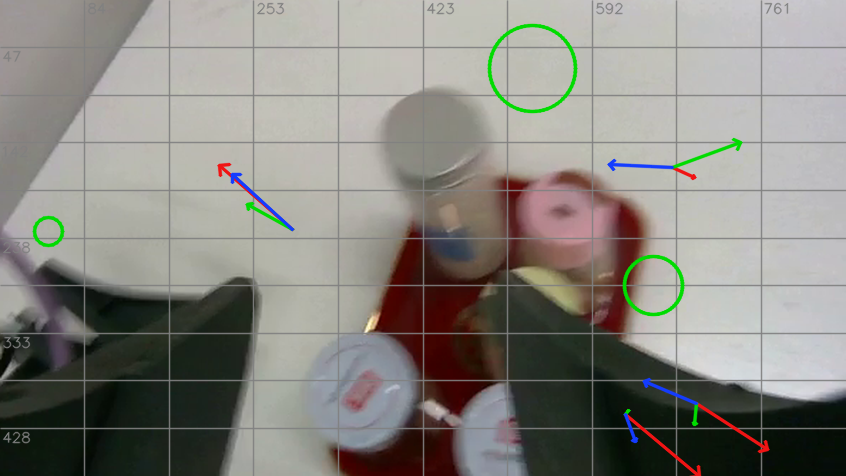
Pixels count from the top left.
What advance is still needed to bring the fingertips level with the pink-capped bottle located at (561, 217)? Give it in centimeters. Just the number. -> 11.2
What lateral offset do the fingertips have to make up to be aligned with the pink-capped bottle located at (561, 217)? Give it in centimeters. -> 9.7 to the right
